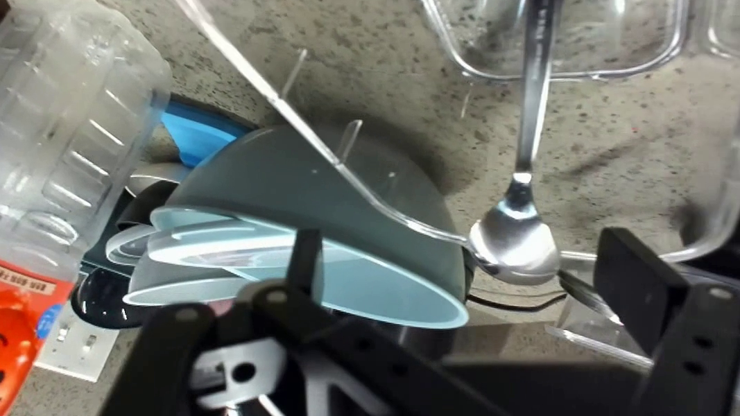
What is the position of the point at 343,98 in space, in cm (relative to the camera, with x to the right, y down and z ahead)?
(-1.6, -6.7, 30.8)

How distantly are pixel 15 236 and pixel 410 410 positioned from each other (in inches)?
9.95

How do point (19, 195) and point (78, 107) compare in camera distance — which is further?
point (78, 107)

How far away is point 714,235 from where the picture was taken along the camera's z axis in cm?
29.5

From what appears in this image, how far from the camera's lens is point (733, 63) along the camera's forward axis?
0.20 metres

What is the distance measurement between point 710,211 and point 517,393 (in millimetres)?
279

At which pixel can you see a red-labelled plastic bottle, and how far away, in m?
(18, 206), 0.251 m

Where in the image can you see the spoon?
(533,114)

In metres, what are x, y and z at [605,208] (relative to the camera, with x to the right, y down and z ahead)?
(0.157, 0.000, 0.339)

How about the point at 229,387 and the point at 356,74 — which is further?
the point at 356,74

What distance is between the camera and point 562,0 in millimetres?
185

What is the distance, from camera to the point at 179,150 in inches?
18.05

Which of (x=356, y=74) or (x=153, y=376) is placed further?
(x=356, y=74)

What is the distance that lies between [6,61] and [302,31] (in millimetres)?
156

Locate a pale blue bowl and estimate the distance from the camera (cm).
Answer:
(281, 178), 27.2 cm

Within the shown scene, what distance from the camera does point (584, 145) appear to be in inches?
10.97

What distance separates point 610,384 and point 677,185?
241 mm

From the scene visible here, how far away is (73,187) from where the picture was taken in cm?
27.4

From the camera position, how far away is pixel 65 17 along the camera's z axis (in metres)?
0.28

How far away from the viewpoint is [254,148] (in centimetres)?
29.6
